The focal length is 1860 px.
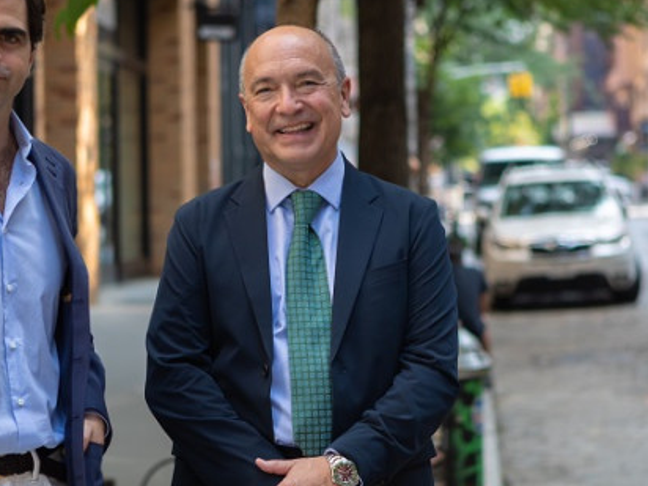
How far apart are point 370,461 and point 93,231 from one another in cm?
1603

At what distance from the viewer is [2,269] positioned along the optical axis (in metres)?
3.47

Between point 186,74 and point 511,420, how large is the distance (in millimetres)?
13664

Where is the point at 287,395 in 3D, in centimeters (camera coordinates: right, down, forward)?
(-8, 31, 380)

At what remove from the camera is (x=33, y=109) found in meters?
15.7

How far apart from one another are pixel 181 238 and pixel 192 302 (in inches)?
5.9

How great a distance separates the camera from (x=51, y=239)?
3588 mm

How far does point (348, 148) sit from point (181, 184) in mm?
21384

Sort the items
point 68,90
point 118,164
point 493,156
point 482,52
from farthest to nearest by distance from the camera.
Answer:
point 482,52
point 493,156
point 118,164
point 68,90

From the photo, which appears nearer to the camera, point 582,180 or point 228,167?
point 582,180

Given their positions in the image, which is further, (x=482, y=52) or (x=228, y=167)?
(x=482, y=52)

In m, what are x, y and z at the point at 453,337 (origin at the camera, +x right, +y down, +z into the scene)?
(0.28, 0.20, 3.93)

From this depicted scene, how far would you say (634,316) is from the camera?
21.4 m

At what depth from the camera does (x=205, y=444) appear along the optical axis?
372 cm

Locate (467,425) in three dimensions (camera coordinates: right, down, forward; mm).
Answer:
(717, 909, 9223)

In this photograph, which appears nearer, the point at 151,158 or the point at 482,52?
the point at 151,158

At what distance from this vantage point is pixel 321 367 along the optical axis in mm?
3761

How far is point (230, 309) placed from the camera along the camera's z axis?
380 cm

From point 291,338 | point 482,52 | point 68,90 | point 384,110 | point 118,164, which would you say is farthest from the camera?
point 482,52

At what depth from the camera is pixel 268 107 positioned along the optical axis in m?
3.82

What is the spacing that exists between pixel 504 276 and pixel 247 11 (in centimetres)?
1272

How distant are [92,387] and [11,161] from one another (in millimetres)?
480

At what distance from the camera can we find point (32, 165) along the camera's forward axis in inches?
141
